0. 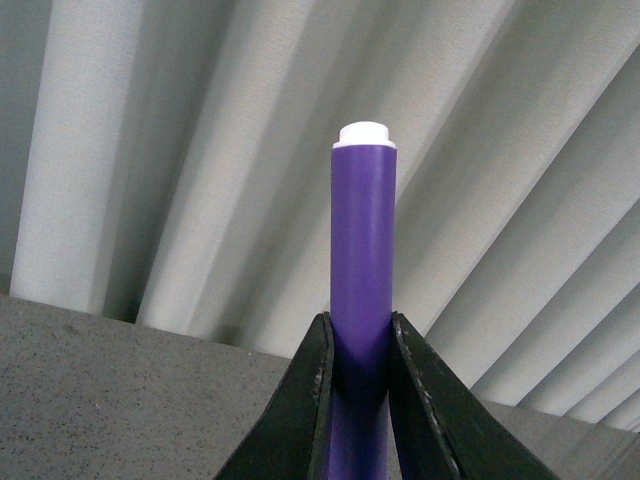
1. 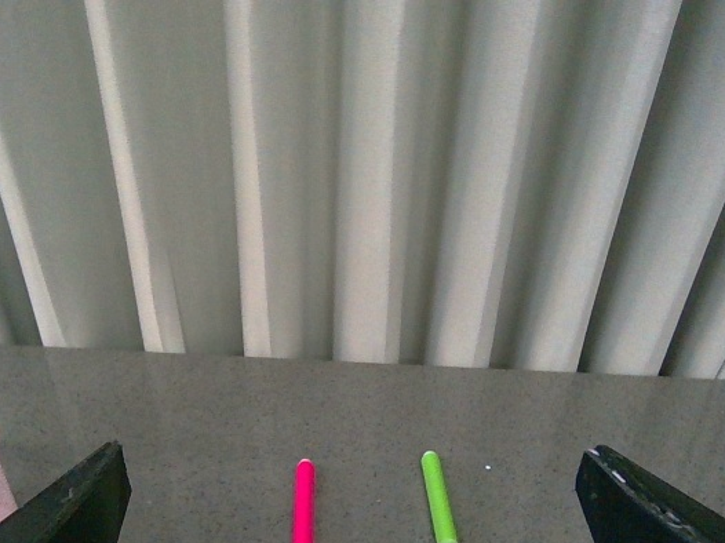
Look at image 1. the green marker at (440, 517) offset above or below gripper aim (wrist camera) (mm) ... down by 264
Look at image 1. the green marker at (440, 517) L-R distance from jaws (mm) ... right by 101
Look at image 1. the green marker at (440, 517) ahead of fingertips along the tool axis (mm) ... 222
